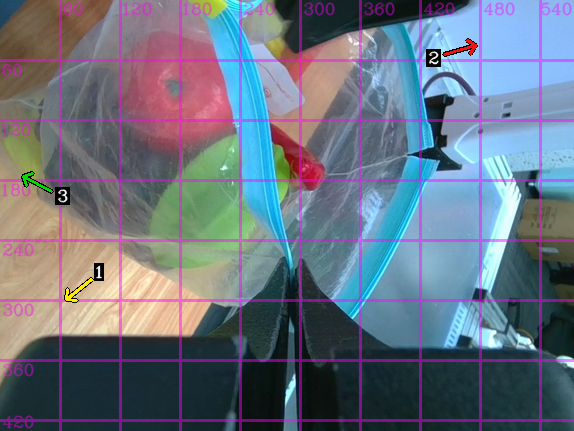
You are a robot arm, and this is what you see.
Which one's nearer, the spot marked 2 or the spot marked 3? the spot marked 3
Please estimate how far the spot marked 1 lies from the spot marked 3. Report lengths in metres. ~0.105 metres
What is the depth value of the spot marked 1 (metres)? ~0.322 metres
